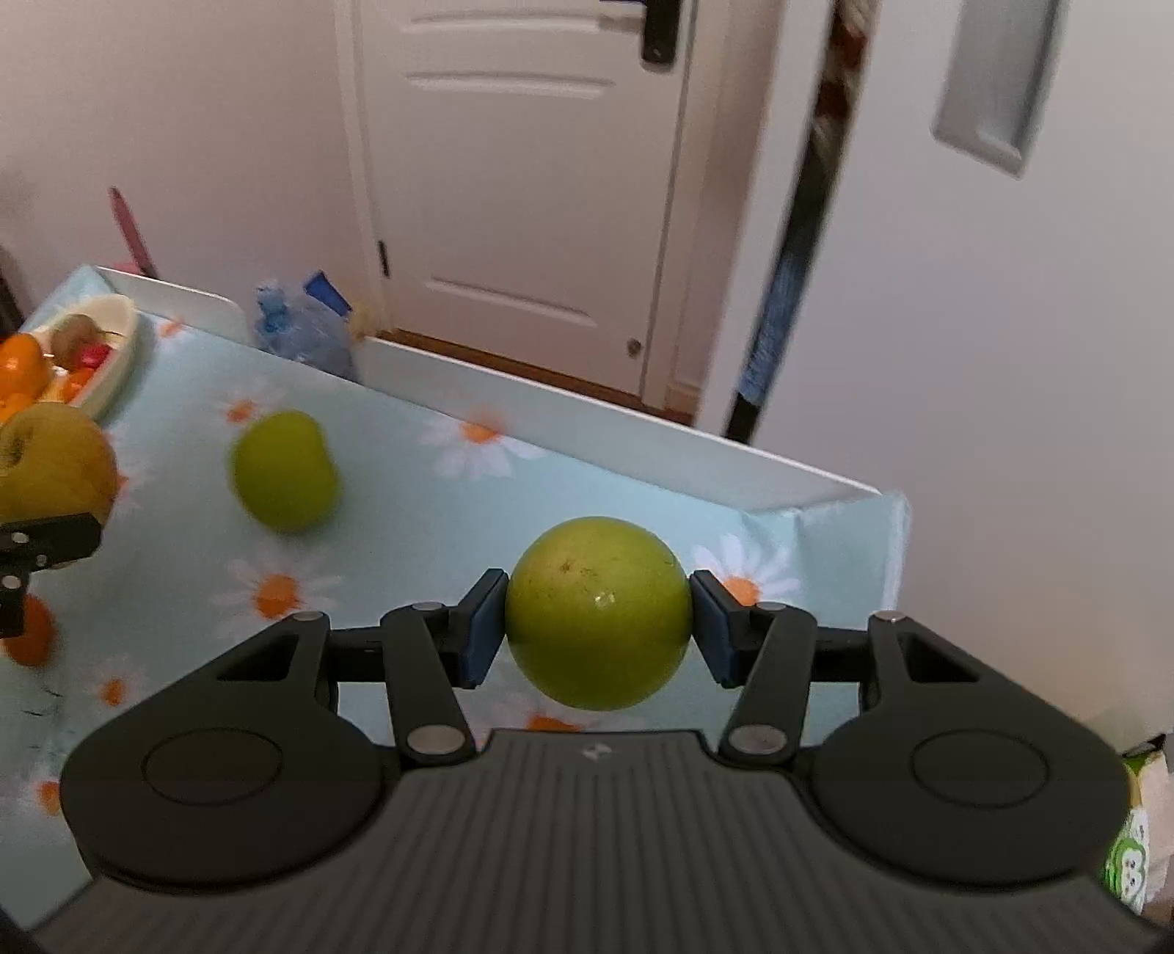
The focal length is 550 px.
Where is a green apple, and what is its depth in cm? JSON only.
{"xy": [596, 597], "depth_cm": 11.1}
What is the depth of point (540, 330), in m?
1.366
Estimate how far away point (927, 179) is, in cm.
17.9
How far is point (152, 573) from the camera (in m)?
0.199
